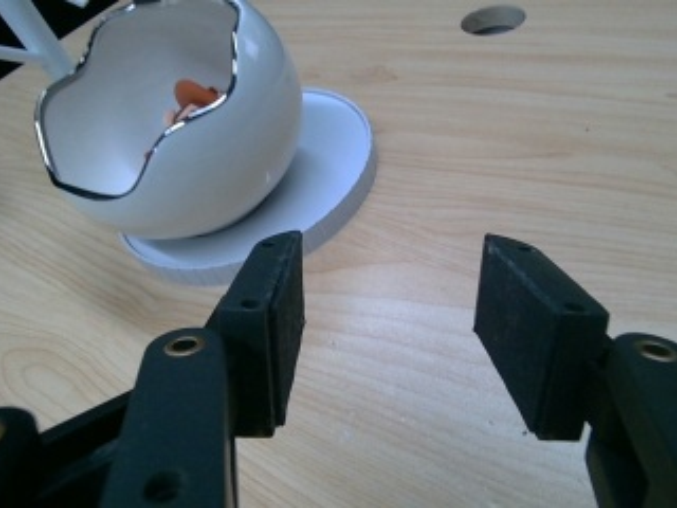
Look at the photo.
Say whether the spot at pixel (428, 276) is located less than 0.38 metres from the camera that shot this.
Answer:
Yes
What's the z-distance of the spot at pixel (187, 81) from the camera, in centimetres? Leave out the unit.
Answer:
27.0
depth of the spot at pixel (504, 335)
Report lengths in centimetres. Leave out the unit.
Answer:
9.1
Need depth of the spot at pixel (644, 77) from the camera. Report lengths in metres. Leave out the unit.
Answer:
0.270
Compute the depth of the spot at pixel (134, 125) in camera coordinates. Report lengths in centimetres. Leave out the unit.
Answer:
28.5
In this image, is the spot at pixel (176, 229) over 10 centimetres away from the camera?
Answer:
Yes
